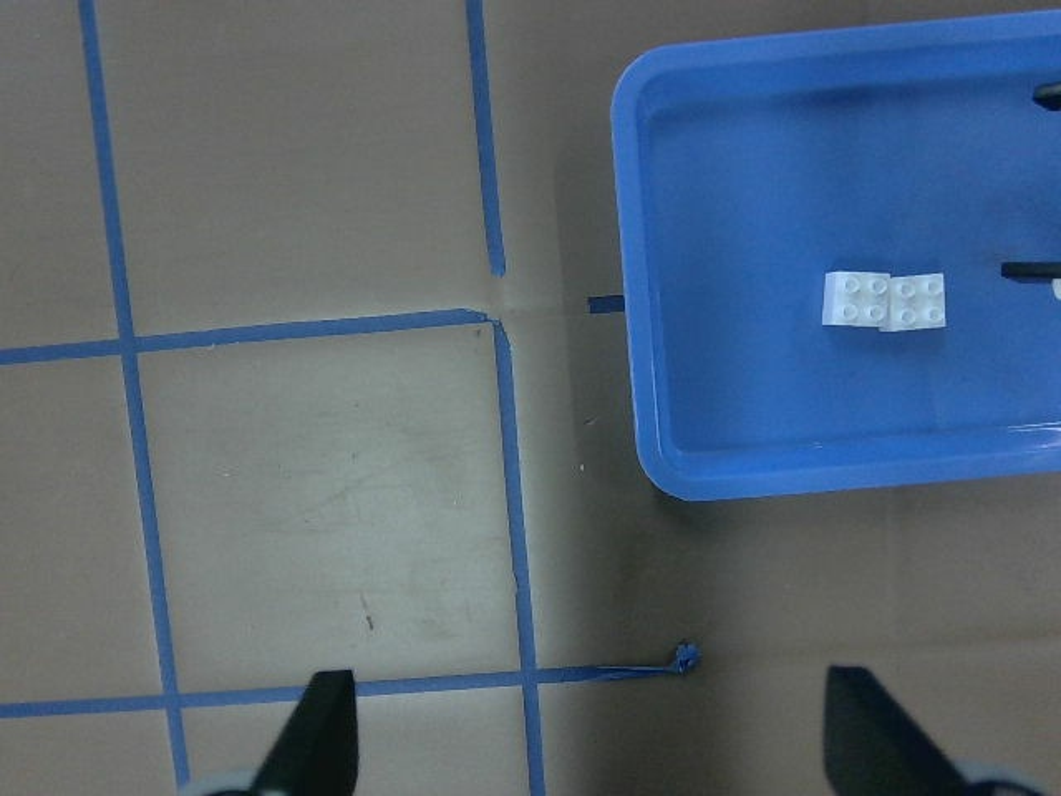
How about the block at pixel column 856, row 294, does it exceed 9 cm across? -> No
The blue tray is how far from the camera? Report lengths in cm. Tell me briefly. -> Somewhere near 47.4 cm.
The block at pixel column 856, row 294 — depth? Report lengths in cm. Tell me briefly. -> I'd say 46.0 cm.
